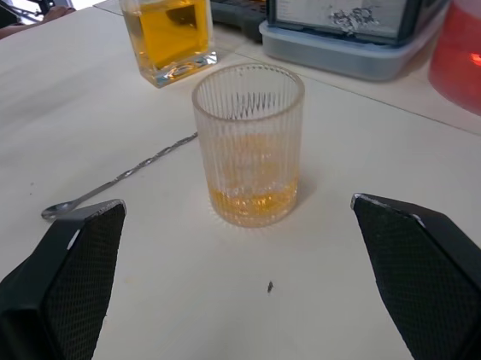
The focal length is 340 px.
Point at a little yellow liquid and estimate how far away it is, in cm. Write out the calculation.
Pixel: (184, 37)
Edge pixels: (132, 43), (207, 18)
Size in the image = √((207 - 132)² + (43 - 18)²) = 79 px
Actual size ≈ 9.2 cm
Depth = focal length · actual size / size in the image = 340 · 9.2 / 79 = 39.6 cm
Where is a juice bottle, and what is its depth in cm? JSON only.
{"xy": [455, 70], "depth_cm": 29.5}
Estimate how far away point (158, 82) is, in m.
0.40
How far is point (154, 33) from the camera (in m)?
0.37
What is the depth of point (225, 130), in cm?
18.7
